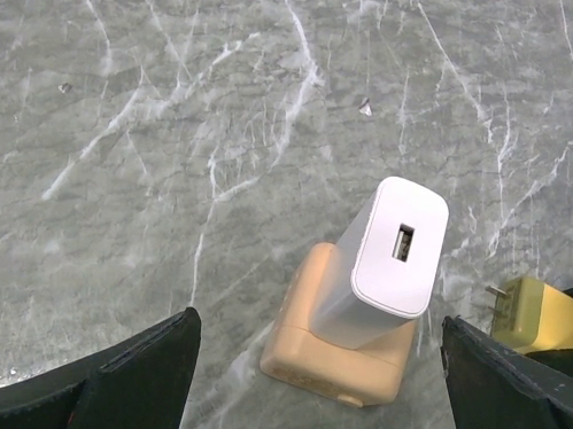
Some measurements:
A gripper starting at the camera moves straight at a fixed speed. Which of the white plug charger or the yellow adapter takes less time to reach?
[1] the yellow adapter [2] the white plug charger
2
When the white plug charger is spotted after the yellow adapter during a straight side-to-side glance across the photo, toward which side, left or right, is the glance moving?
[1] left [2] right
1
Which would a vertical shutter slit moving right-to-left across the frame expose last, the white plug charger or the yellow adapter?
[1] the white plug charger [2] the yellow adapter
1
Which of the yellow adapter or the white plug charger could a straight wire from the camera reach only using the longer length?
[1] the white plug charger [2] the yellow adapter
2
